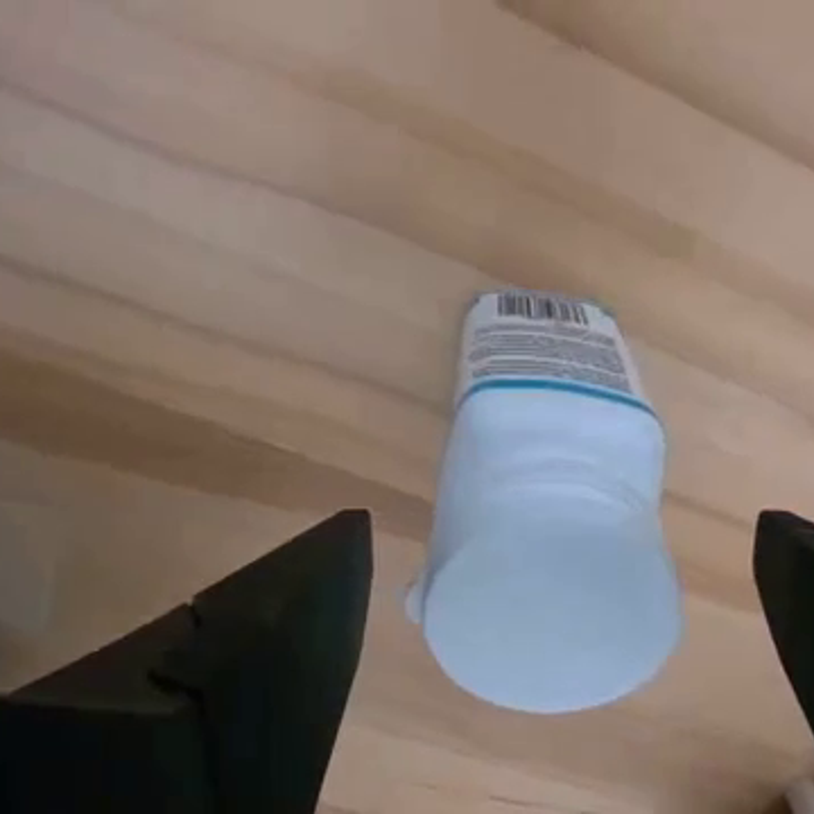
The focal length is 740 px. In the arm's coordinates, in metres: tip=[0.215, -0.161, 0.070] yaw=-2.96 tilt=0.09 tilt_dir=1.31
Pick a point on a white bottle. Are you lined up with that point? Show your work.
White bottle: at (543, 543)
Where the gripper would land: (570, 535)
Offset right in the picture ≈ -0.003 m
Offset up in the picture ≈ 0.004 m
Picture right, in the arm's axes = (cos(yaw), sin(yaw)) = (cos(-2.96), sin(-2.96)) = (-0.984, -0.181)
Picture up, in the arm's axes = (-sin(yaw), cos(yaw)) = (0.181, -0.984)
Move = offset right × picture right + offset up × picture up = -0.003 × (-0.984, -0.181) + 0.004 × (0.181, -0.984) = (0.004, -0.003) m
Goal = tip + move = (0.215, -0.161) + (0.004, -0.003) = (0.219, -0.164) m
Distance to move = √(0.004² + (-0.003)²) = 0.005 m
Lined up (within 0.02 m)? 0.005 < 0.02, so yes
